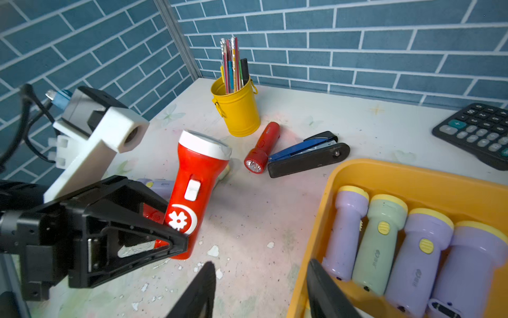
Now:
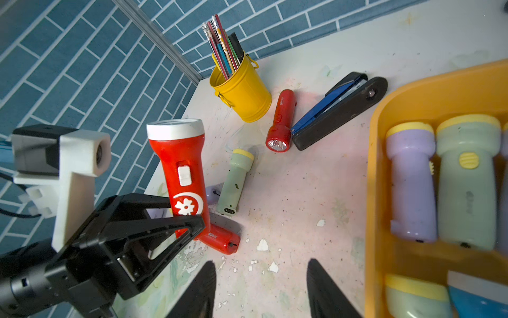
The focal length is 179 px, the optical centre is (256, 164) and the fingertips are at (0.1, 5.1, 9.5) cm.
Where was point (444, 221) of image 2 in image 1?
[358, 267]
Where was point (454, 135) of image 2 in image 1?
[380, 207]
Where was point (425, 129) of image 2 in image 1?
[363, 195]
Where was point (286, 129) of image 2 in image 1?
[265, 156]
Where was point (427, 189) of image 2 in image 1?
[354, 240]
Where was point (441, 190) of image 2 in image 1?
[362, 244]
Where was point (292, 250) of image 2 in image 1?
[239, 262]
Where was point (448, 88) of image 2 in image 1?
[384, 172]
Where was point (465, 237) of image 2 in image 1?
[367, 283]
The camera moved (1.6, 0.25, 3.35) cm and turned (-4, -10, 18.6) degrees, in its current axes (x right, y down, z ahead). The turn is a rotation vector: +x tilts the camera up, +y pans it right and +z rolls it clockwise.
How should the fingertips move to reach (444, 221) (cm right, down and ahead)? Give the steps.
Same point in image 1: (358, 267)
Lens distortion: small, but non-square pixels can throw off triangulation
Estimated depth ≈ 16.9 cm
Right of the camera ≈ 17.9 cm
Down from the camera ≈ 5.0 cm
From the fingertips = (right, down, depth) - fingertips = (17.9, 5.0, 16.9) - (0.1, 5.1, 9.5) = (17.8, -0.1, 7.4) cm
Is that point where the fingertips would close? no
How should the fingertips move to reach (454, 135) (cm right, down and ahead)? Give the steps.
Same point in image 1: (380, 207)
Lens distortion: small, but non-square pixels can throw off triangulation
Estimated depth ≈ 18.6 cm
Right of the camera ≈ 20.7 cm
Down from the camera ≈ -2.8 cm
From the fingertips = (right, down, depth) - fingertips = (20.7, -2.8, 18.6) - (0.1, 5.1, 9.5) = (20.6, -7.9, 9.1) cm
Is that point where the fingertips would close? no
